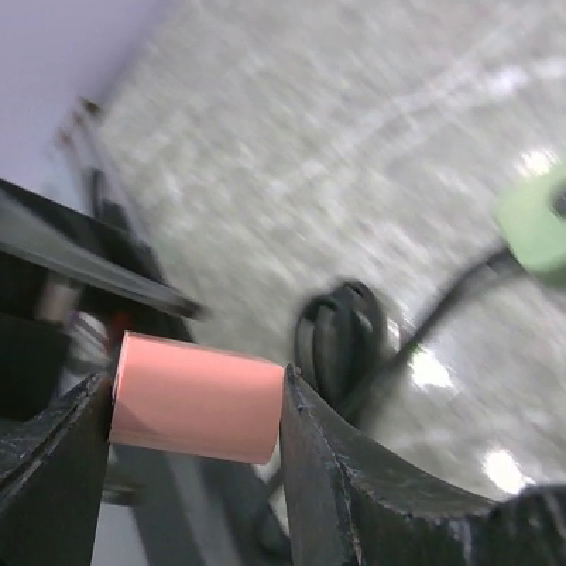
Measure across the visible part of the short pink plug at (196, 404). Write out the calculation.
True size ≈ 2.6 cm
Opposite edges: (189, 453), (206, 349)
Size in the image = √((206 - 189)² + (453 - 349)²) = 105 px
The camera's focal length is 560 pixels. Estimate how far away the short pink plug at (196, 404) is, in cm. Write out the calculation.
Distance from the camera = focal length · true size / size in the image = 560 · 2.6 / 105 = 13.9 cm
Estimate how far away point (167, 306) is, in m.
0.160
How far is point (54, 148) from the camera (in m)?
0.709
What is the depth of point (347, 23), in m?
0.396
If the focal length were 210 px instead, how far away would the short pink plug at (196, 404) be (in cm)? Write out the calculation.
Distance from the camera = focal length · true size / size in the image = 210 · 2.6 / 105 = 5.2 cm
